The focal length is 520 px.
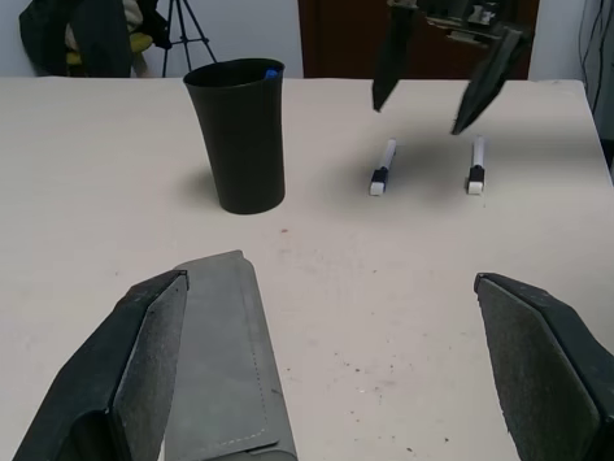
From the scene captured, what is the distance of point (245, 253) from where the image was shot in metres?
0.39

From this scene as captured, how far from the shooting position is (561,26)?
6.137 feet

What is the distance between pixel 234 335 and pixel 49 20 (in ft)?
5.27

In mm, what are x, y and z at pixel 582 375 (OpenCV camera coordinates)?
(42, 22, 79)

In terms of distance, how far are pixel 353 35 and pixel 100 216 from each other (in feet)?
6.21

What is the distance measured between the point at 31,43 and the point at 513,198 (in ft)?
5.45

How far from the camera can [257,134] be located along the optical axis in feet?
1.30

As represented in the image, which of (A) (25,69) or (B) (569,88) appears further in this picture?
(A) (25,69)

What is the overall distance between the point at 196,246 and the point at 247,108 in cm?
11.5

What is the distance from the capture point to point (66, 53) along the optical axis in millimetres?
1578

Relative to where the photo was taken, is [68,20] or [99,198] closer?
[99,198]

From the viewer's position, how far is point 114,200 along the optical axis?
18.86 inches

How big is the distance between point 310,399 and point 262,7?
7.128ft

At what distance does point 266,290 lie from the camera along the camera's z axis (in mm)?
348

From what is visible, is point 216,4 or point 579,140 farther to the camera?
point 216,4

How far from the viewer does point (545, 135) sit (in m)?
0.52

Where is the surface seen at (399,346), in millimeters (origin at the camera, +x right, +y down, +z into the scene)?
(53, 66, 295)

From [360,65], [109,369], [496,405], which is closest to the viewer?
[109,369]

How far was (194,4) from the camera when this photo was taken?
2.21 metres

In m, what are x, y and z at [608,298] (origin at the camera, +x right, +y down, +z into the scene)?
(0.181, 0.041, 0.313)

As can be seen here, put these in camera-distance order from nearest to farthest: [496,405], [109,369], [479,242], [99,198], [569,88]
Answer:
[109,369] → [496,405] → [479,242] → [99,198] → [569,88]

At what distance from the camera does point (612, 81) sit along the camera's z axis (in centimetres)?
182.4

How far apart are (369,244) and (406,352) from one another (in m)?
0.11
